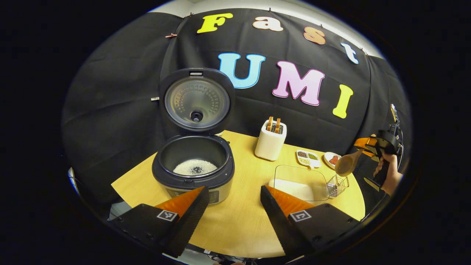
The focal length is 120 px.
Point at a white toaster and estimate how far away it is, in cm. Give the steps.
Pixel: (271, 140)
Edge pixels: (258, 136), (283, 143)
Span in pixels = sqrt((283 - 258)^2 + (143 - 136)^2) = 26 px
Physical span ≈ 11.9 cm
Depth = focal length * physical span / span in pixels = 120 * 11.9 / 26 = 54.9 cm
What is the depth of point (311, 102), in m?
0.634
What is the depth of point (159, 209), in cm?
6.5
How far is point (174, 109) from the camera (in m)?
0.336
